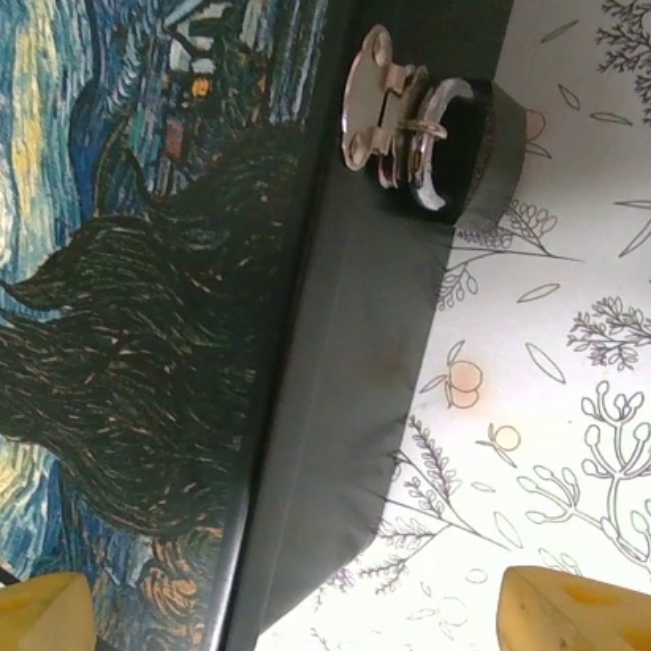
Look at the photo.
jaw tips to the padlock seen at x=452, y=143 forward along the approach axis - 6.7 cm
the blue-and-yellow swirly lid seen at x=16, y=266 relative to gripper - 6.2 cm left, 3.3 cm up and 6.5 cm forward
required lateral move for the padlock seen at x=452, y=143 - right
